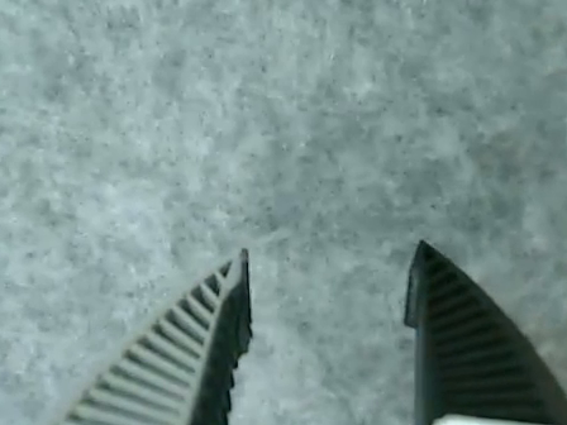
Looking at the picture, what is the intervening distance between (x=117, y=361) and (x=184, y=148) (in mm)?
50

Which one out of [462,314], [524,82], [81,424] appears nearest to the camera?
[81,424]

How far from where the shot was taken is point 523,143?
0.13m

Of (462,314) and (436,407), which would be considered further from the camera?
(462,314)

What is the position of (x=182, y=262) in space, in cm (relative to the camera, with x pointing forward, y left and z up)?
(13.3, 2.3, -1.1)

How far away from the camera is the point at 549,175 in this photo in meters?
0.13

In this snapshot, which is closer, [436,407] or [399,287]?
[436,407]

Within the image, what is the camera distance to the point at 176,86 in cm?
12.2

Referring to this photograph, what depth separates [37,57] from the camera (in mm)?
121

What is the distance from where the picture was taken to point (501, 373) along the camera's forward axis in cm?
8.9

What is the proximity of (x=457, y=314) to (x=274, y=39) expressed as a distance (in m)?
0.07

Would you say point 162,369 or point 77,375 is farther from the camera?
point 77,375

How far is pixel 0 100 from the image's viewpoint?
123 millimetres

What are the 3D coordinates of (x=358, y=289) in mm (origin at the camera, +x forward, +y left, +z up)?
(134, -18, -18)

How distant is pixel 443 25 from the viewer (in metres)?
0.12

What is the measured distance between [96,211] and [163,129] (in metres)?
0.02

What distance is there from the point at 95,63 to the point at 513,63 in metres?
0.09

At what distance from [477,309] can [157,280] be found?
71 mm

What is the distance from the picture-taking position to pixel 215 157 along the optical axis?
0.414 ft

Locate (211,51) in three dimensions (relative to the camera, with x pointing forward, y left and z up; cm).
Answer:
(12.1, 1.5, 3.4)

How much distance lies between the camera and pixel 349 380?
14.0cm

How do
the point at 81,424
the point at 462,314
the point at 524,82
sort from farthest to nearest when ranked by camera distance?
the point at 524,82
the point at 462,314
the point at 81,424
